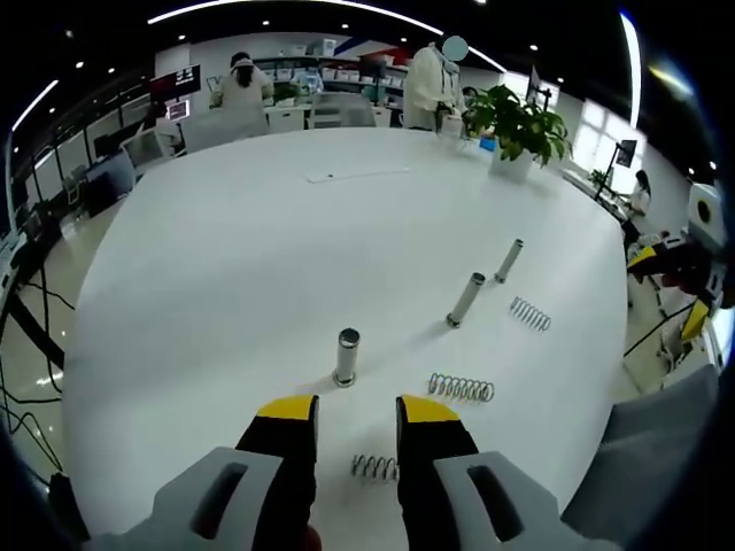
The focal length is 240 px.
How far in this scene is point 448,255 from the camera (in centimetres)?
29.2

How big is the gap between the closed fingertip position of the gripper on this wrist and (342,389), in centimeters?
5.5

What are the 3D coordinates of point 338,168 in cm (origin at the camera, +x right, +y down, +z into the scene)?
(-5.1, -25.8, 48.6)

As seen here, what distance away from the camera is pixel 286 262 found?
10.06 inches

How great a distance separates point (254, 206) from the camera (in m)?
0.344

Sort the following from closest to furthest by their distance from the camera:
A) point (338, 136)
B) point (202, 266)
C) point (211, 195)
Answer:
point (202, 266)
point (211, 195)
point (338, 136)

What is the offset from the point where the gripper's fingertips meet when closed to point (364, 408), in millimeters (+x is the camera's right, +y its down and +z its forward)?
(-1, 28, 41)

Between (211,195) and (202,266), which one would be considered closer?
(202,266)

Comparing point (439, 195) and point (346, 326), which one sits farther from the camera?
point (439, 195)

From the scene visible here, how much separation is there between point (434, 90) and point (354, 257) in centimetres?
144.2

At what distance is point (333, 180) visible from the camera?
43.1cm

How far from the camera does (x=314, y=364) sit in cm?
17.7

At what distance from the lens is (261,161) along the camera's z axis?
1.699ft

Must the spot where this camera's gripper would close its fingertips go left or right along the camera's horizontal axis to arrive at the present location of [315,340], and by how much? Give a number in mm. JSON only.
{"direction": "left", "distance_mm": 41}

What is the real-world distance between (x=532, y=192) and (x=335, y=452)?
85.5 cm

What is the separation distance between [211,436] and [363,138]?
36.13 inches

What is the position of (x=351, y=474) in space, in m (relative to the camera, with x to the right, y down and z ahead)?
(-0.006, 0.120, 0.121)

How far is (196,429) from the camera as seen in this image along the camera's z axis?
0.407ft

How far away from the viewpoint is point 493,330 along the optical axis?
214 mm

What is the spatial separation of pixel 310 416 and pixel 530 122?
868 mm

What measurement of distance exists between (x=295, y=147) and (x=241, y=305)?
598 millimetres

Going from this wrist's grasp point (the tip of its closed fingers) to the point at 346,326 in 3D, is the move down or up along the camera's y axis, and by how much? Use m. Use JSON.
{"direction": "up", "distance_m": 0.024}

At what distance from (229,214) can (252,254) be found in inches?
4.89

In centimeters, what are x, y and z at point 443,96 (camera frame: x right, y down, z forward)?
(49.0, -112.5, 106.2)

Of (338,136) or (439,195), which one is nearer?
(439,195)

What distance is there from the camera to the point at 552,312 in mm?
237

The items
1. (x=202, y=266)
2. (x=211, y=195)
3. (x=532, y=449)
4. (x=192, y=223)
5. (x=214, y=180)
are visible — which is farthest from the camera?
(x=214, y=180)
